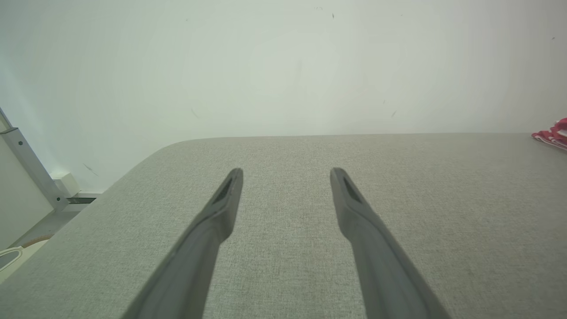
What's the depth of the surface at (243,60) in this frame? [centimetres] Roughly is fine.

58 cm

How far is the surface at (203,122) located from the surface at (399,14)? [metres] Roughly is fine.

0.60 m

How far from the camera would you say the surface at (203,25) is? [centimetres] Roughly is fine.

54 cm

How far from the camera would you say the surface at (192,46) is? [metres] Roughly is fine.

0.57 m

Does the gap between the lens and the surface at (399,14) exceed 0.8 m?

no

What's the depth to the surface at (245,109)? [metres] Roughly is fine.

0.64 m

